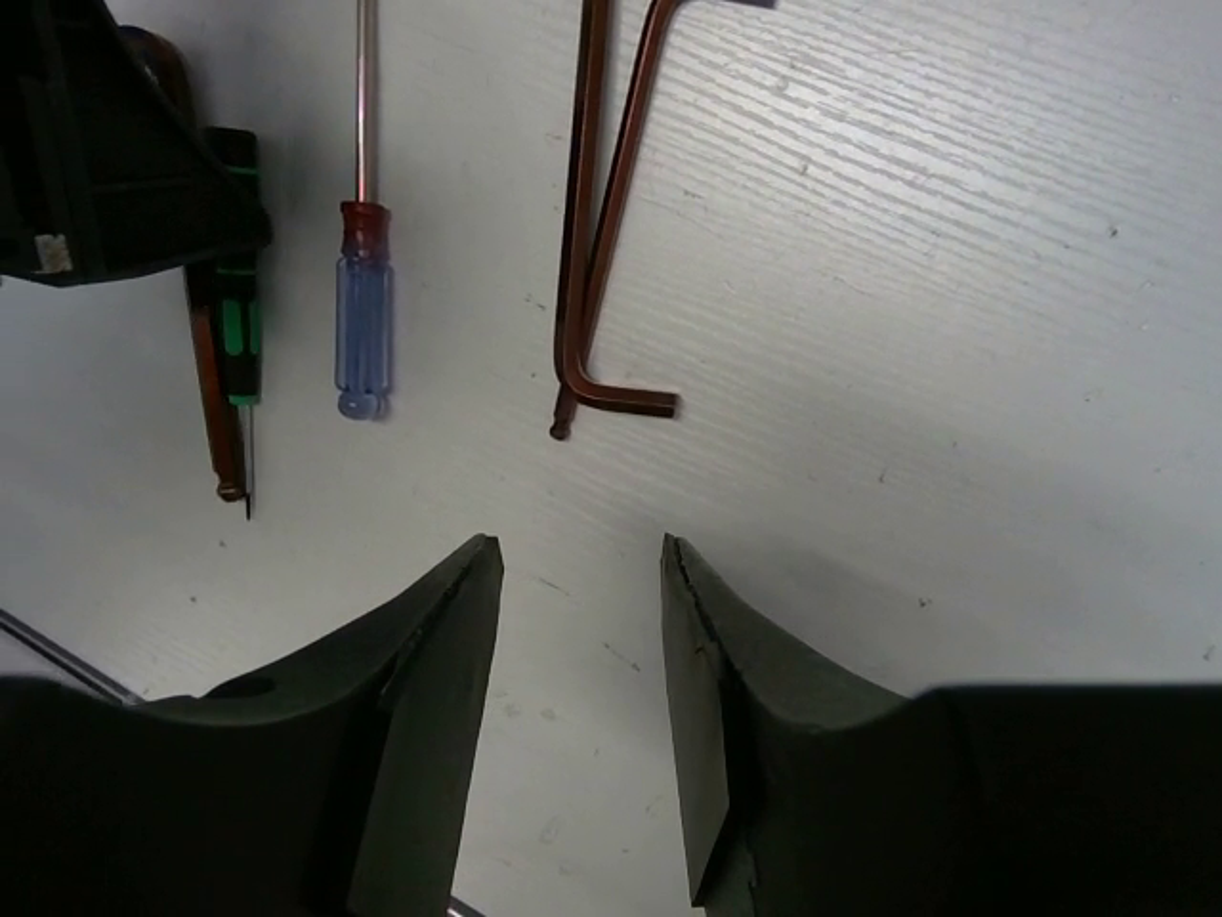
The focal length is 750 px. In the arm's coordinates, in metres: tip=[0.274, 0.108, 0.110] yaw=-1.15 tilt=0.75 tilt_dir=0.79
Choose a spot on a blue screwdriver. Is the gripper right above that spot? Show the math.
Blue screwdriver: at (367, 276)
Where the gripper would land: (689, 464)
Gap right in the picture ≈ -0.110 m
Gap up in the picture ≈ 0.059 m
Picture right, in the arm's axes = (cos(yaw), sin(yaw)) = (cos(-1.15), sin(-1.15)) = (0.408, -0.913)
Picture up, in the arm's axes = (-sin(yaw), cos(yaw)) = (0.913, 0.408)
Move = gap right * picture right + gap up * picture up = -0.110 * (0.408, -0.913) + 0.059 * (0.913, 0.408) = (0.009, 0.125) m
Target = tip + move = (0.274, 0.108) + (0.009, 0.125) = (0.283, 0.233) m
Length of the move = sqrt(0.009^2 + 0.125^2) = 0.125 m
Lined up (within 0.02 m)? 0.125 >= 0.02, so no
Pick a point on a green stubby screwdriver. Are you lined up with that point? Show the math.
Green stubby screwdriver: at (239, 323)
Where the gripper would land: (689, 464)
Gap right in the picture ≈ -0.166 m
Gap up in the picture ≈ 0.043 m
Picture right, in the arm's axes = (cos(yaw), sin(yaw)) = (cos(-1.15), sin(-1.15)) = (0.408, -0.913)
Picture up, in the arm's axes = (-sin(yaw), cos(yaw)) = (0.913, 0.408)
Move = gap right * picture right + gap up * picture up = -0.166 * (0.408, -0.913) + 0.043 * (0.913, 0.408) = (-0.028, 0.169) m
Target = tip + move = (0.274, 0.108) + (-0.028, 0.169) = (0.246, 0.277) m
Length of the move = sqrt((-0.028)^2 + 0.169^2) = 0.171 m
Lined up (within 0.02 m)? 0.171 >= 0.02, so no
